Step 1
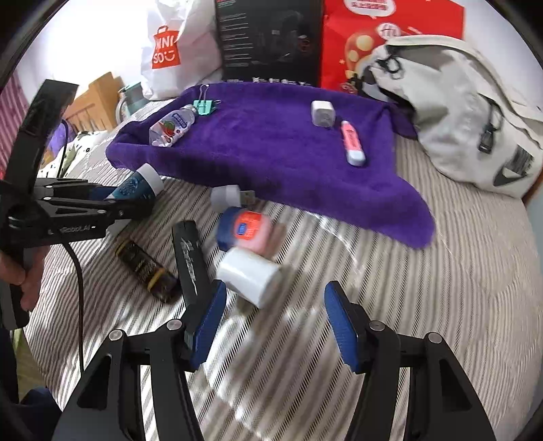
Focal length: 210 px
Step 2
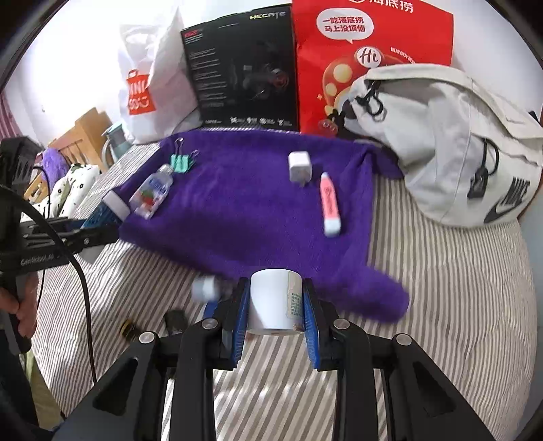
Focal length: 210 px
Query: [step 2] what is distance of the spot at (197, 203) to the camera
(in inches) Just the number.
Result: 9.9
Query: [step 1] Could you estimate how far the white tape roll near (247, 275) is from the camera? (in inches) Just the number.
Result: 4.4
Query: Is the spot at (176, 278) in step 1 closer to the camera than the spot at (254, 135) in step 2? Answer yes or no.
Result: Yes.
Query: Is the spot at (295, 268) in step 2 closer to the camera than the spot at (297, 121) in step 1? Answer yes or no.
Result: Yes.
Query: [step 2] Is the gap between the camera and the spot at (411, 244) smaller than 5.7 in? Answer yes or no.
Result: No.
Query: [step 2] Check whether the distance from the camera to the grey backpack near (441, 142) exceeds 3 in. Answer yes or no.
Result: Yes.
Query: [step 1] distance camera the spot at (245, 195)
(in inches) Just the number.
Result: 6.6
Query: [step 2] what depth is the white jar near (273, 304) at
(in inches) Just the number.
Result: 3.7
